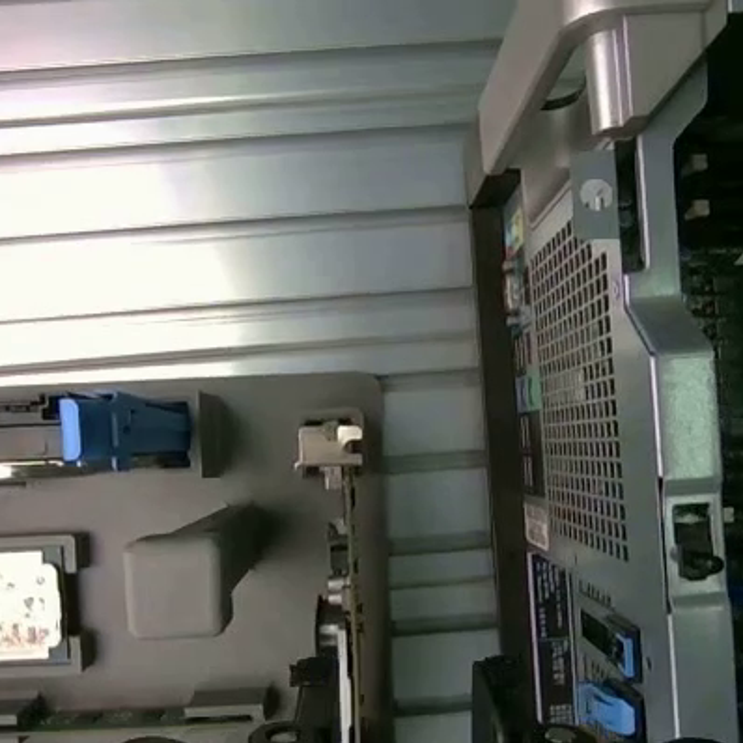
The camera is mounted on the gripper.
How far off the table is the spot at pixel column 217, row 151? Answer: 0.0 cm
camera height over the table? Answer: 35.5 cm
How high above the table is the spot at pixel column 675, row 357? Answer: 16.7 cm
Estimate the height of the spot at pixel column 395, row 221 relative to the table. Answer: 0.0 cm
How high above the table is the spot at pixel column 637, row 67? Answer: 16.3 cm
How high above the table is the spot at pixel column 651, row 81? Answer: 16.3 cm
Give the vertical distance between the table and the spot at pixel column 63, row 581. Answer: 1.7 cm
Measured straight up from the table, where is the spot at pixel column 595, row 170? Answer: 15.2 cm
